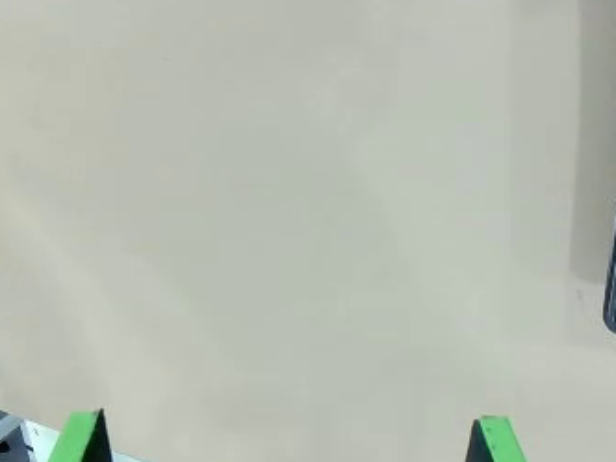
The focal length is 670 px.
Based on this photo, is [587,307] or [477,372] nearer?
[587,307]

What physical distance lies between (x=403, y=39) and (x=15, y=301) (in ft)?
1.164

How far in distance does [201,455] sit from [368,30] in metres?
0.310

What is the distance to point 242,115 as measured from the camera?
1.144 feet

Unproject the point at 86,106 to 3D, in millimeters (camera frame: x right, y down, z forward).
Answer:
(-136, -77, 389)

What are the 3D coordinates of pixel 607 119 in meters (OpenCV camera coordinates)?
(0.135, -0.050, 0.275)

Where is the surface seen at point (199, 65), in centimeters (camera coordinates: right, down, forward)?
(-5.8, -9.0, 34.9)

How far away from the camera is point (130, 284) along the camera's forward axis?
1.377 ft

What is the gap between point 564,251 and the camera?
0.992 feet

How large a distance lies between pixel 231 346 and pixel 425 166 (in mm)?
169

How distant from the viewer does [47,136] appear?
409 millimetres

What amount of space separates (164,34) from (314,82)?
0.093 meters

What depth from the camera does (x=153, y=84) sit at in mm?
364

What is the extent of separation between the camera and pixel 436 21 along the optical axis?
293 mm

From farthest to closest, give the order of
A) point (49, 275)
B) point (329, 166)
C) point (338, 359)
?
point (49, 275) → point (338, 359) → point (329, 166)

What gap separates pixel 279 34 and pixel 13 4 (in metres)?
0.194

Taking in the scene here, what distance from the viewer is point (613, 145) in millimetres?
278

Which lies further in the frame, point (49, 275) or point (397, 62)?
point (49, 275)

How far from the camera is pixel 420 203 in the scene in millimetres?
325

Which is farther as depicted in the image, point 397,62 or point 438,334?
point 438,334

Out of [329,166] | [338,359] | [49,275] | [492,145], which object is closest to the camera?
[492,145]

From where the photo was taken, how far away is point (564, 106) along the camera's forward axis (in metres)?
0.282

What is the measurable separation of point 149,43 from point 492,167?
19.9 cm
